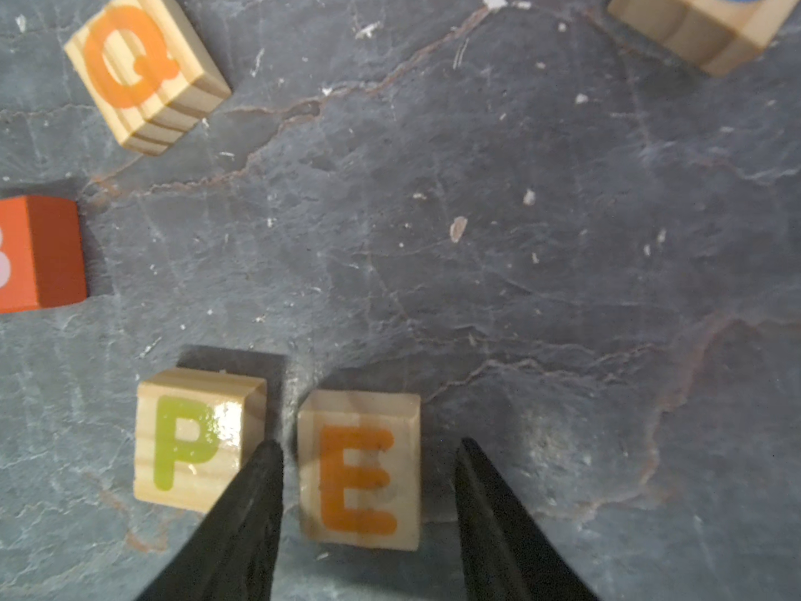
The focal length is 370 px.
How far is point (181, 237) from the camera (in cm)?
11.1
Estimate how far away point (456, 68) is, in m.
0.10
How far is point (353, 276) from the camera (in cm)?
10.4
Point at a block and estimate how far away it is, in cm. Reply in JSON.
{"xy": [359, 430], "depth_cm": 8.9}
